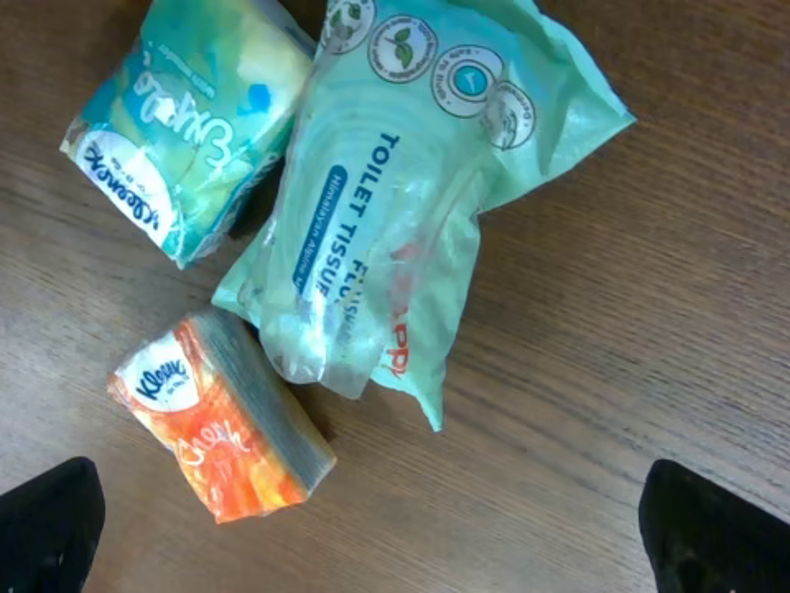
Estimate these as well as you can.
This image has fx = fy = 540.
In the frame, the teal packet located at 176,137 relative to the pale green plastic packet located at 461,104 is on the left.
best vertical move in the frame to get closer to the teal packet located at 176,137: up
